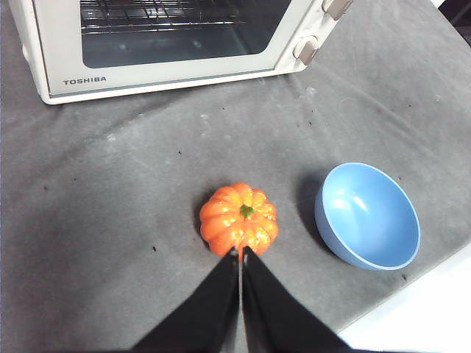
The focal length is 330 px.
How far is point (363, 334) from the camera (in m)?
0.384
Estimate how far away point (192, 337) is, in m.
0.070
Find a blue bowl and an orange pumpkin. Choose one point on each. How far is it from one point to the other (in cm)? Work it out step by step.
Blue bowl: at (366, 222), depth ≈ 45.4 cm
Orange pumpkin: at (238, 217), depth ≈ 34.4 cm
Offset across the image ≈ 17.4 cm
Depth offset = 45.4 − 34.4 = 11.0 cm
Straight-line distance = √(offset across the image² + depth offset²) = √(17.4² + 11.0²) = 20.6 cm
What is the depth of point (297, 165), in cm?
47.0
